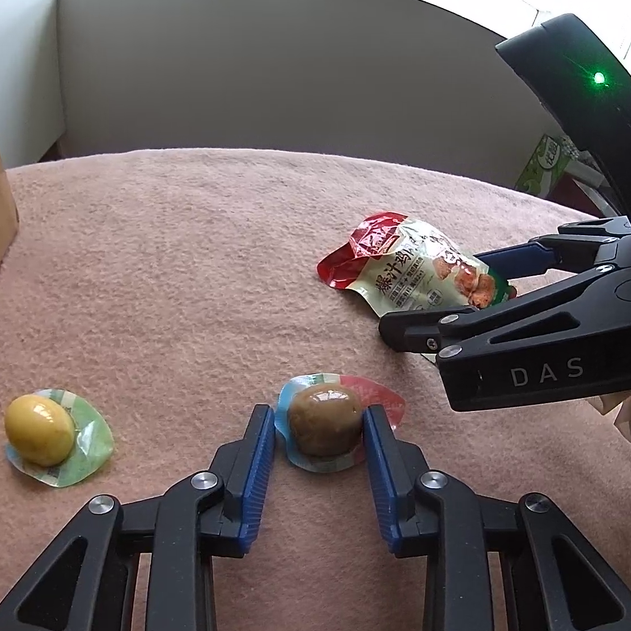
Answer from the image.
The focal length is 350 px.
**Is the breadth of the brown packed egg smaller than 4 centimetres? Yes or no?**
yes

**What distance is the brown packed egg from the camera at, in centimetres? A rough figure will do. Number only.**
11

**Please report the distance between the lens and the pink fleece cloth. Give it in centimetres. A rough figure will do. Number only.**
15

